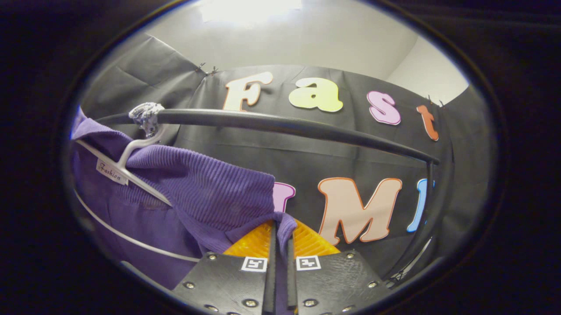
(1) By what amount is pixel (180,134) deeper than pixel (183,155) in inches?
Solution: Pixel (180,134) is 16.9 inches farther back.
(2) What's the distance to pixel (349,171) from the camera position in inches?
Solution: Pixel (349,171) sits about 17.3 inches away.
(3) Quick sanity check: pixel (395,127) more than 30 inches out from the camera? Return a boolean.
Solution: false
(4) Which sits closer to the camera, pixel (232,224) or pixel (207,149), in this frame?
Solution: Going with pixel (232,224).
